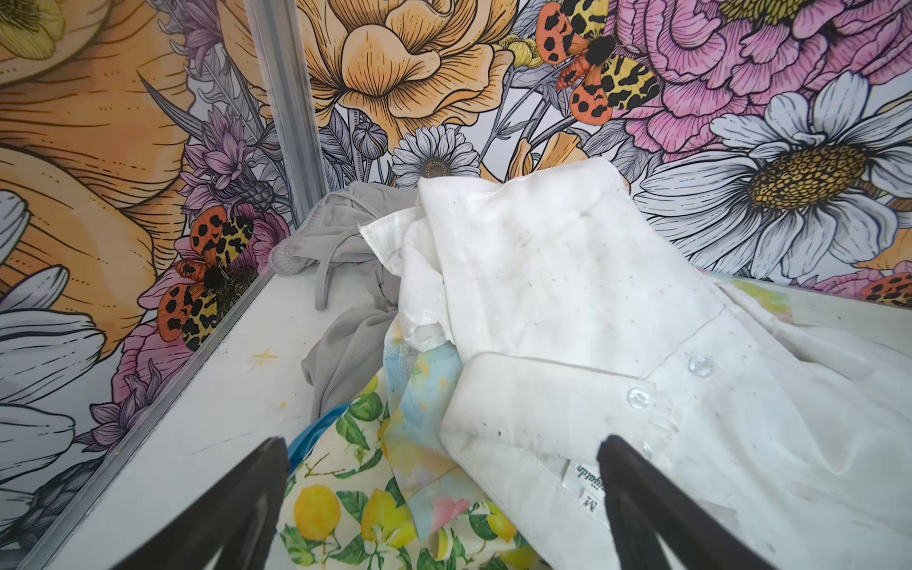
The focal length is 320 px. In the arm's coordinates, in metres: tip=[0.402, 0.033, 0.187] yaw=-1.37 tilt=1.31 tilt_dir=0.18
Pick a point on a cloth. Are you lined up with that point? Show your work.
Cloth: pixel (603, 341)
Going straight down, the gripper lands at: (424, 555)
Error right in the picture ~ 0.105 m
Error up in the picture ~ 0.084 m
Picture right, in the arm's axes = (cos(yaw), sin(yaw)) = (cos(-1.37), sin(-1.37)) = (0.199, -0.980)
Picture up, in the arm's axes = (-sin(yaw), cos(yaw)) = (0.980, 0.199)
Move = error right * picture right + error up * picture up = 0.105 * (0.199, -0.980) + 0.084 * (0.980, 0.199) = (0.103, -0.086) m
New position = tip + move = (0.402, 0.033) + (0.103, -0.086) = (0.505, -0.053) m
Length of the move = sqrt(0.103**2 + (-0.086)**2) = 0.134 m
Lined up (within 0.02 m)? 0.134 >= 0.02, so no
